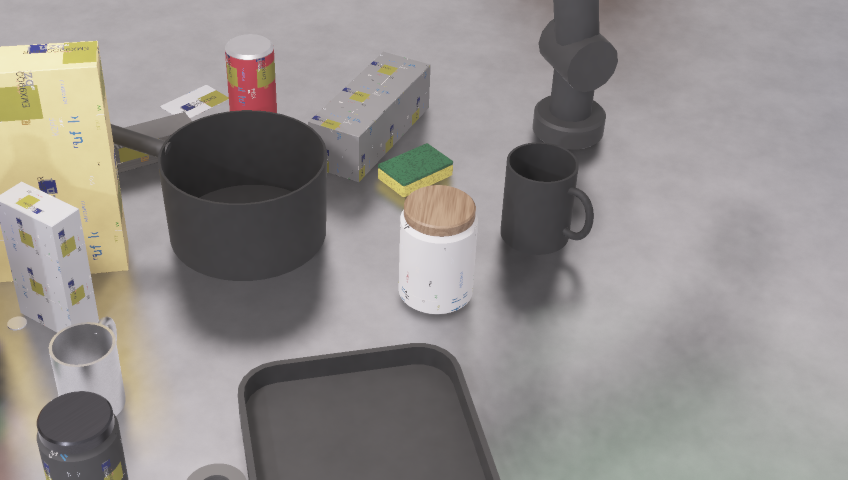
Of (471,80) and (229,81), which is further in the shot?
(471,80)

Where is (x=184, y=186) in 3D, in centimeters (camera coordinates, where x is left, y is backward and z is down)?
(30.2, -152.2, -6.7)

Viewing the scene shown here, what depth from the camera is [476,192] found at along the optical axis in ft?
5.219

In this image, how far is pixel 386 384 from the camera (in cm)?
130.3

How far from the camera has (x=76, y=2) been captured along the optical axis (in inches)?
77.49

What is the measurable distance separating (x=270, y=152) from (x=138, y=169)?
193mm

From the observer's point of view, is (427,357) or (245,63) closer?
(427,357)

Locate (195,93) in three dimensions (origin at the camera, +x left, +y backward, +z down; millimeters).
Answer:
(333, -1759, -214)

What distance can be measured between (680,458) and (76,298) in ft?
2.187

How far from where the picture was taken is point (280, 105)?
1.743 meters

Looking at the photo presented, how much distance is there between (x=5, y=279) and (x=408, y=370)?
0.493 metres

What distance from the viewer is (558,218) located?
1464 mm

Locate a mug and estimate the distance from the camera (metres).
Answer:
(86, 350), 1.265 metres

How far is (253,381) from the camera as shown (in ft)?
4.188

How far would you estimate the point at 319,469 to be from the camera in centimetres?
120.7

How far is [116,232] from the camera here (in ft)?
4.610

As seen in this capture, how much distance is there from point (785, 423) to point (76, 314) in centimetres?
77.6
